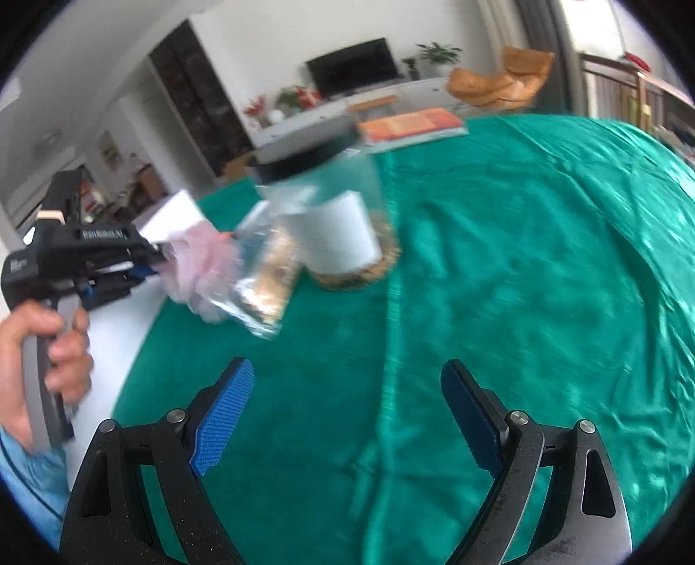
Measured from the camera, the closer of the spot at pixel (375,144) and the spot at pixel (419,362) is the spot at pixel (419,362).
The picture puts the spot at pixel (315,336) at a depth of 21 cm.
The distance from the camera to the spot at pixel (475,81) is 151 cm.
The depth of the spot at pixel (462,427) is 8 cm.
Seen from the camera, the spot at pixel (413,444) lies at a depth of 13 cm.
